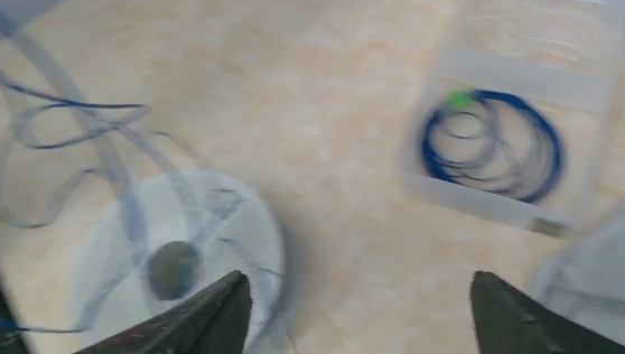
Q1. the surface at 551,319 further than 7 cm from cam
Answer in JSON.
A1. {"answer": true}

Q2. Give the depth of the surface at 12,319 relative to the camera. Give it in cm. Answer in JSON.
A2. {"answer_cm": 53.6}

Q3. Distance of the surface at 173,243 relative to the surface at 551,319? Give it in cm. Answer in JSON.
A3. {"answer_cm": 40.2}

